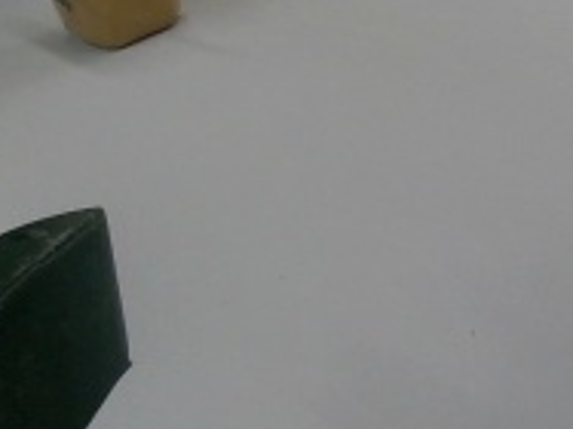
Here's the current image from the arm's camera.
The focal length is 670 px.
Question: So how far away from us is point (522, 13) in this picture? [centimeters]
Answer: Depth: 36.5 centimeters.

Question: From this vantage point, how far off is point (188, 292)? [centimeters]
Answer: The camera is 24.2 centimeters from point (188, 292).

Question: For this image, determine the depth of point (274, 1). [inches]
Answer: Estimated at 18.2 inches.

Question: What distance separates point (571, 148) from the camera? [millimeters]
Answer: Looks like 253 millimeters.

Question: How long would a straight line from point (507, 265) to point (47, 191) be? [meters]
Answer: Around 0.210 meters, point to point.

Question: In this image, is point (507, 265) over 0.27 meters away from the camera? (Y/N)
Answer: N.

